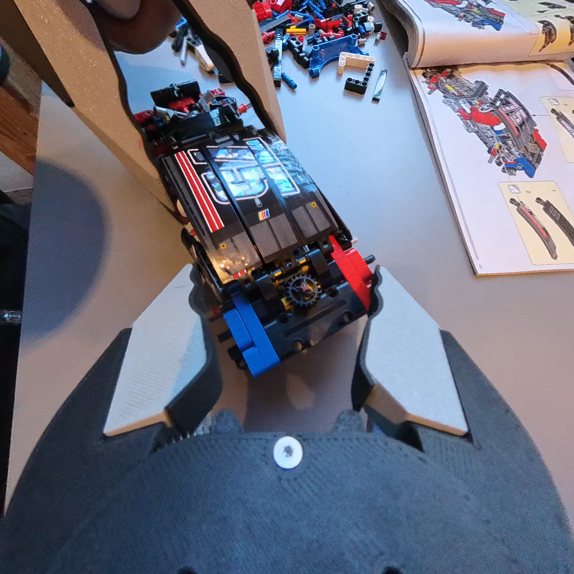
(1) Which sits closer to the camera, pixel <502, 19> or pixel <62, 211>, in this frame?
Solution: pixel <62, 211>
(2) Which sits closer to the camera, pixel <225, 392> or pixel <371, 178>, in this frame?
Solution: pixel <225, 392>
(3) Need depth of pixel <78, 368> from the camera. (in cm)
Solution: about 16.4 cm
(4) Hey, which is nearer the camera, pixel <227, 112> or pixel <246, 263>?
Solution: pixel <246, 263>
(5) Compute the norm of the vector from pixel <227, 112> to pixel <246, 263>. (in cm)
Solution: about 12.5 cm
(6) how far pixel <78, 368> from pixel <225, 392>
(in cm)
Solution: about 10.2 cm
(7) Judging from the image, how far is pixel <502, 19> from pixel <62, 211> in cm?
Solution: about 48.3 cm
